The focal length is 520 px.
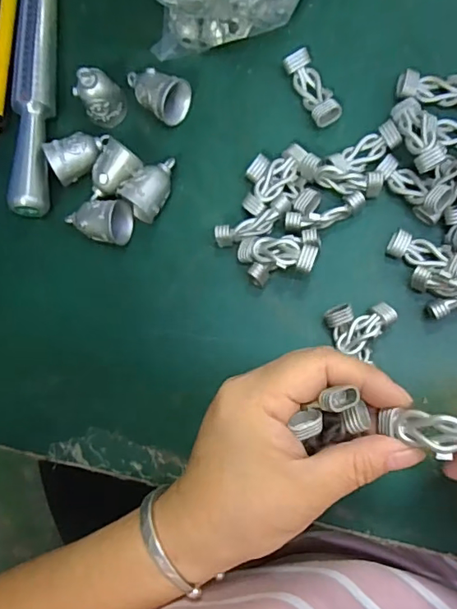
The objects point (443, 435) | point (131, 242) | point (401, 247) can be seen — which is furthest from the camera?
point (131, 242)

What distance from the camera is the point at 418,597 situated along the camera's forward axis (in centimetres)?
26.4

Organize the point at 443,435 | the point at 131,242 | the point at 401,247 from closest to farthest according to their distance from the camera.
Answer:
the point at 443,435 → the point at 401,247 → the point at 131,242

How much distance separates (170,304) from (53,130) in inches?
5.09

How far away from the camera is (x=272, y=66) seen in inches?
12.72

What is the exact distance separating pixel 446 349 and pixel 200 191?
170mm

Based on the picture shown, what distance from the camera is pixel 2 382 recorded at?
0.323 m

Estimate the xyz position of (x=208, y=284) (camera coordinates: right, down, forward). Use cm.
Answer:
(-1.1, -1.0, 31.1)

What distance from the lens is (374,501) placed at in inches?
10.93

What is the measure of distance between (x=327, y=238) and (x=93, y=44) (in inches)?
7.43

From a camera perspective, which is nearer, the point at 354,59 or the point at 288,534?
the point at 288,534

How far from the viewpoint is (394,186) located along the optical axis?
0.981 feet

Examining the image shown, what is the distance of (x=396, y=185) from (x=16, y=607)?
293mm

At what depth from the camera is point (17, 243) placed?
0.331m

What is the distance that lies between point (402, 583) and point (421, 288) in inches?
6.45

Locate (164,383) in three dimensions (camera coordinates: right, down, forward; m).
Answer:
(-0.037, 0.047, 0.305)

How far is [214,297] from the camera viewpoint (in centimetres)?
30.9

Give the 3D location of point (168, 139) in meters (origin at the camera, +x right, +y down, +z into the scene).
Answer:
(-0.035, -0.097, 0.327)

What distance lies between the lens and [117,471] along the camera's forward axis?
0.989 ft

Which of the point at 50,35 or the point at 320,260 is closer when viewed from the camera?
the point at 320,260

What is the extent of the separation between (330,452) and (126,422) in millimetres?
142

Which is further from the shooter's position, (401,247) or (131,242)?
(131,242)

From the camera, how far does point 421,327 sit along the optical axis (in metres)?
0.289
